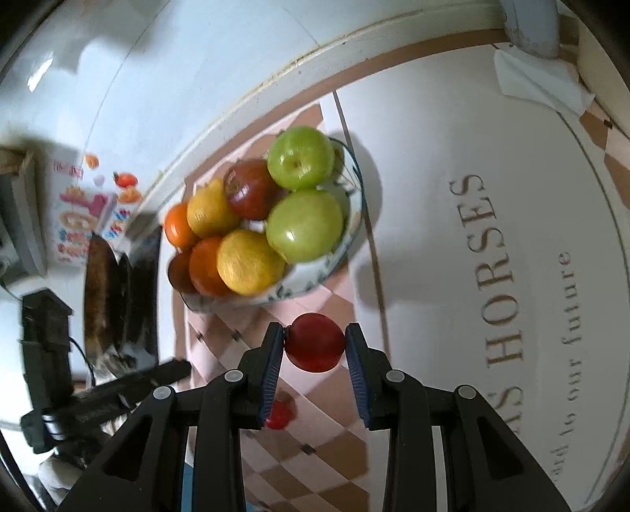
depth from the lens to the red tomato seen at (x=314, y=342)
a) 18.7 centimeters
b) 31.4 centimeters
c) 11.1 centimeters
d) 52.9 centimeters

c)

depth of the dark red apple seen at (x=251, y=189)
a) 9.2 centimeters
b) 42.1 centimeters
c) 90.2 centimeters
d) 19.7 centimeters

d)

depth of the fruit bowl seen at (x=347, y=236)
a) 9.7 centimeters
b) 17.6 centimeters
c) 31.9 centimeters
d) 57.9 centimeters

b)

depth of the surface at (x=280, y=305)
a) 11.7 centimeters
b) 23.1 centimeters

b)

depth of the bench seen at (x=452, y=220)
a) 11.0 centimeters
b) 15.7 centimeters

b)

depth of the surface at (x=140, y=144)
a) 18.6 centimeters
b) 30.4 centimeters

b)

